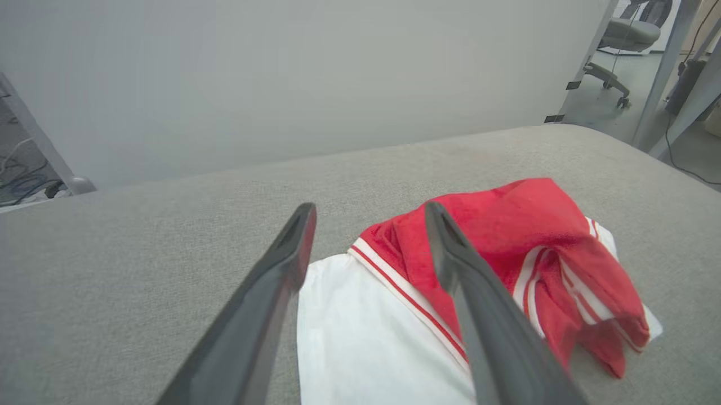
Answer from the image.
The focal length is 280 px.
(1) What's the z-distance of the white sleeve at (360, 332) from the camera (cm)? Round it.
Solution: 20 cm.
(2) What's the z-distance of pixel (334, 37) from the camera (cm)? Round it.
Solution: 50 cm.
(3) What's the z-distance of pixel (118, 95) from the camera (cm)? Round it.
Solution: 48 cm.
(4) What's the z-distance of pixel (366, 224) from the camera (cm)? Round it.
Solution: 29 cm.
(5) What's the z-distance of pixel (351, 296) from the camera (cm)? Round it.
Solution: 22 cm.
(6) What's the z-distance of pixel (279, 291) from the camera (cm)? Round it.
Solution: 7 cm.
(7) From the camera's point of view, is pixel (92, 219) more than 50 cm away?
Solution: No.
